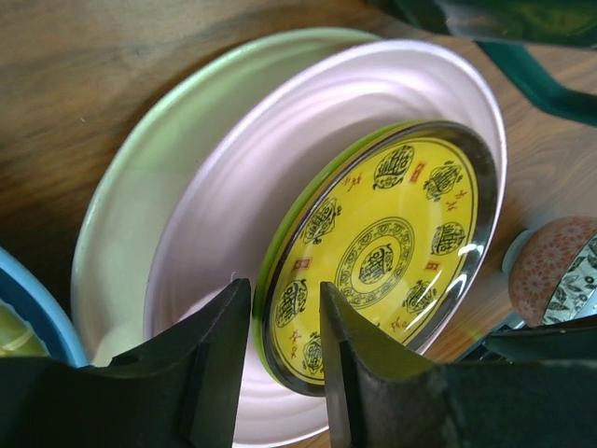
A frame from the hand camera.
depth of the yellow plate at 383,261
[inches]
Answer: 7.5 inches
How far does the pink plate at 280,149 lie from the point of view of this shot, in inches?
Answer: 5.5 inches
Along the camera's optical axis, how much farther is the point at 431,189 than the point at 319,143, in inches?
Answer: 1.2 inches
which is deeper the point at 570,188 or the point at 558,95
Answer: the point at 570,188
Say whether the point at 536,272 sits closer to the lens than the point at 26,319 does. Yes or no?
Answer: no
I need to know if the point at 204,133 is closer than 2 inches to the camera. Yes or no?
Answer: no
What distance separates the point at 26,319 from the yellow plate at 383,261, in inches?
Answer: 5.9 inches
